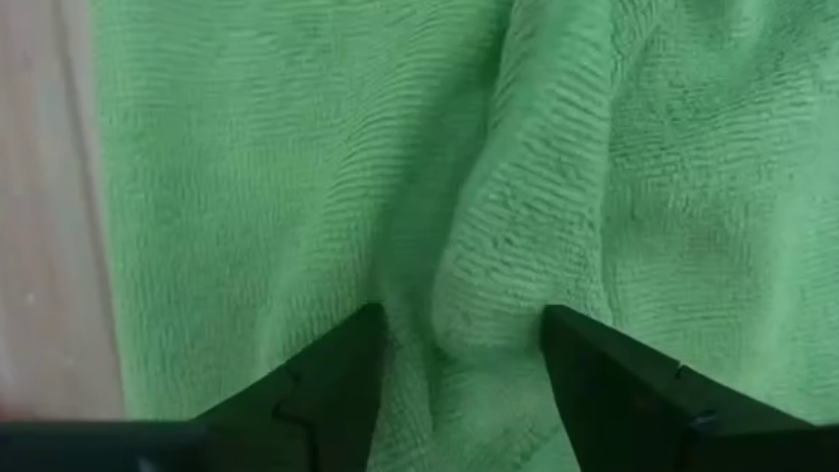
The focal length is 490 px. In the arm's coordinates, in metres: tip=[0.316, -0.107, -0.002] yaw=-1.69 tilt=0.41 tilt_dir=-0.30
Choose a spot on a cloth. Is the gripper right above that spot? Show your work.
Cloth: pixel (479, 303)
Spot straight below the gripper: (465, 321)
Offset right in the image ≈ 0.002 m
Offset up in the image ≈ 0.004 m
Image right, in the arm's axes = (cos(yaw), sin(yaw)) = (cos(-1.69), sin(-1.69)) = (-0.119, -0.993)
Image up, in the arm's axes = (-sin(yaw), cos(yaw)) = (0.993, -0.119)
Move = offset right × image right + offset up × image up = 0.002 × (-0.119, -0.993) + 0.004 × (0.993, -0.119) = (0.004, -0.002) m
New position = tip + move = (0.316, -0.107) + (0.004, -0.002) = (0.320, -0.109) m
Distance to move = √(0.004² + (-0.002)²) = 0.004 m
Lined up (within 0.02 m)? 0.004 < 0.02, so yes
